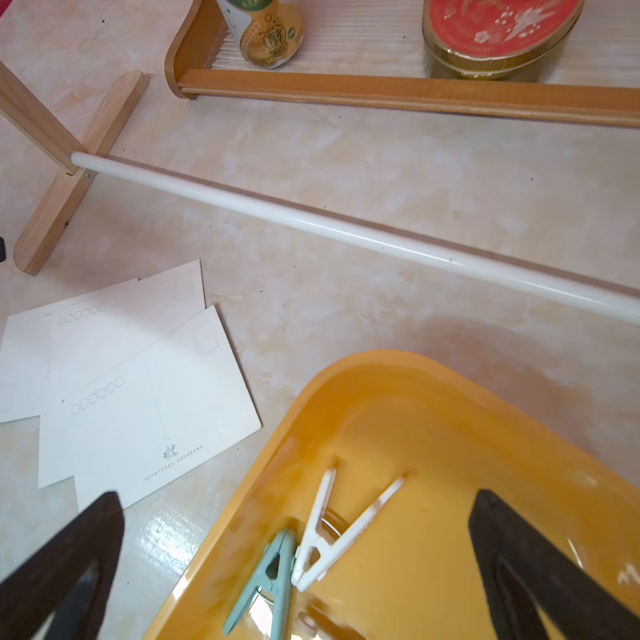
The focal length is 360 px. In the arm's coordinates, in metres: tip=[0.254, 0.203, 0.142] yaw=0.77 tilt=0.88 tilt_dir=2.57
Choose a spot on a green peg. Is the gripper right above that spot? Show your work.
Green peg: at (272, 576)
Where the gripper would land: (351, 487)
Error right in the image ≈ -0.045 m
Error up in the image ≈ -0.042 m
Image right, in the arm's axes = (cos(yaw), sin(yaw)) = (cos(0.77), sin(0.77)) = (0.718, 0.696)
Image up, in the arm's axes = (-sin(yaw), cos(yaw)) = (-0.696, 0.718)
Move = error right * image right + error up * image up = -0.045 * (0.718, 0.696) + (-0.042) * (-0.696, 0.718) = (-0.003, -0.061) m
New position = tip + move = (0.254, 0.203) + (-0.003, -0.061) = (0.251, 0.142) m
Length of the move = sqrt((-0.003)^2 + (-0.061)^2) = 0.061 m
Lined up (within 0.02 m)? 0.061 >= 0.02, so no
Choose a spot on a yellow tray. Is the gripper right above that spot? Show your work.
Yellow tray: at (498, 422)
Where the gripper would land: (351, 487)
Error right in the image ≈ 0.070 m
Error up in the image ≈ 0.027 m
Image right, in the arm's axes = (cos(yaw), sin(yaw)) = (cos(0.77), sin(0.77)) = (0.718, 0.696)
Image up, in the arm's axes = (-sin(yaw), cos(yaw)) = (-0.696, 0.718)
Move = error right * image right + error up * image up = 0.070 * (0.718, 0.696) + 0.027 * (-0.696, 0.718) = (0.031, 0.068) m
New position = tip + move = (0.254, 0.203) + (0.031, 0.068) = (0.285, 0.271) m
Length of the move = sqrt(0.031^2 + 0.068^2) = 0.075 m
Lined up (within 0.02 m)? 0.075 >= 0.02, so no
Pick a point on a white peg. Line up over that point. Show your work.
White peg: at (313, 526)
Where the gripper would land: (351, 487)
Error right in the image ≈ -0.022 m
Error up in the image ≈ -0.019 m
Image right, in the arm's axes = (cos(yaw), sin(yaw)) = (cos(0.77), sin(0.77)) = (0.718, 0.696)
Image up, in the arm's axes = (-sin(yaw), cos(yaw)) = (-0.696, 0.718)
Move = error right * image right + error up * image up = -0.022 * (0.718, 0.696) + (-0.019) * (-0.696, 0.718) = (-0.003, -0.029) m
New position = tip + move = (0.254, 0.203) + (-0.003, -0.029) = (0.251, 0.174) m
Length of the move = sqrt((-0.003)^2 + (-0.029)^2) = 0.029 m
Already lined up (within 0.02 m)? 0.029 >= 0.02, so no
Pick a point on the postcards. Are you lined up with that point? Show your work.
Postcards: at (133, 376)
Where the gripper would land: (351, 487)
Error right in the image ≈ -0.164 m
Error up in the image ≈ 0.069 m
Image right, in the arm's axes = (cos(yaw), sin(yaw)) = (cos(0.77), sin(0.77)) = (0.718, 0.696)
Image up, in the arm's axes = (-sin(yaw), cos(yaw)) = (-0.696, 0.718)
Move = error right * image right + error up * image up = -0.164 * (0.718, 0.696) + 0.069 * (-0.696, 0.718) = (-0.166, -0.065) m
New position = tip + move = (0.254, 0.203) + (-0.166, -0.065) = (0.088, 0.138) m
Length of the move = sqrt((-0.166)^2 + (-0.065)^2) = 0.178 m
Lined up (within 0.02 m)? 0.178 >= 0.02, so no
